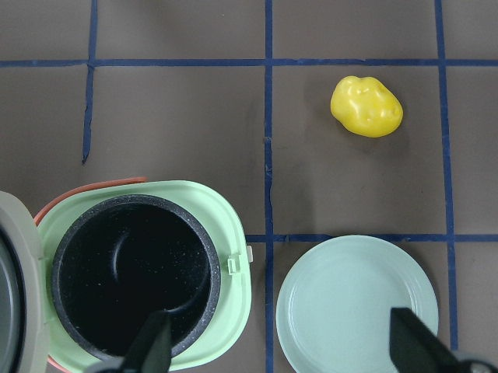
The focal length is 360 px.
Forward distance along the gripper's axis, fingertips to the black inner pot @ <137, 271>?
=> 23.2 centimetres
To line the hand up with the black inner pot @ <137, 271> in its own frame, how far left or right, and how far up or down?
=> 13.7 centimetres to the left, 6.2 centimetres down
